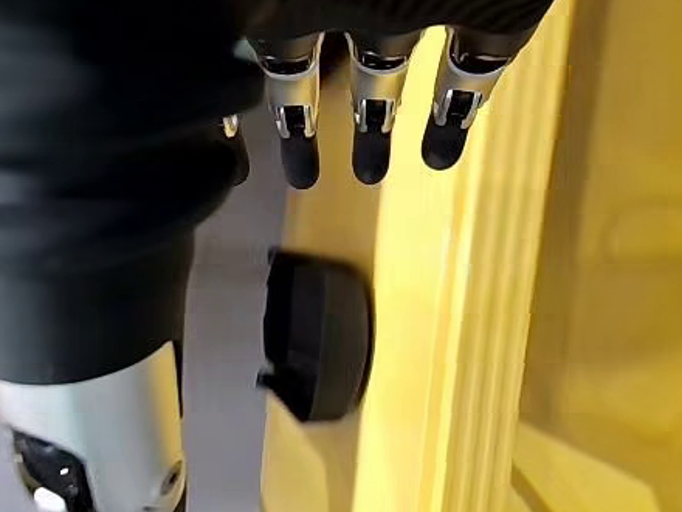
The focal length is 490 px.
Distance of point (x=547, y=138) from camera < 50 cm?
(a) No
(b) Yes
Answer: (b)
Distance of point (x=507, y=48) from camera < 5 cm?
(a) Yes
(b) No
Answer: (b)
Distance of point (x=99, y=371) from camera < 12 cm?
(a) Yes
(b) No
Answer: (a)
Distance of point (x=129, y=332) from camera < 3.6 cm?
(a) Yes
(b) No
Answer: (b)
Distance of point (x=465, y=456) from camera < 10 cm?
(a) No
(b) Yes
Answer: (a)
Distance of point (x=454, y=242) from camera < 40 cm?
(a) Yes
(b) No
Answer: (a)
